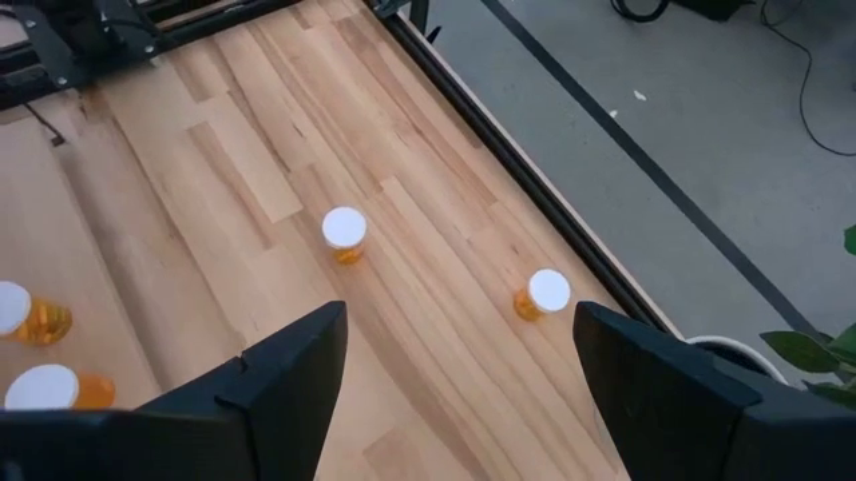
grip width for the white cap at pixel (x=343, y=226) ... 4 cm
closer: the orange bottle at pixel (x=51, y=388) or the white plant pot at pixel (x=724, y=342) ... the orange bottle
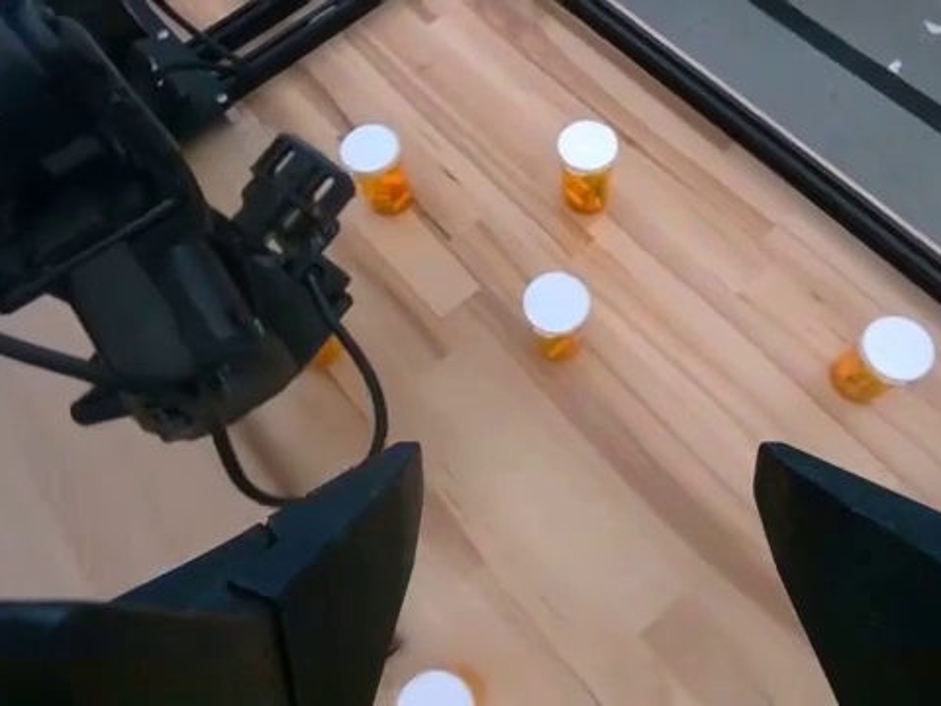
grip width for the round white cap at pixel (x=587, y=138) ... 5 cm
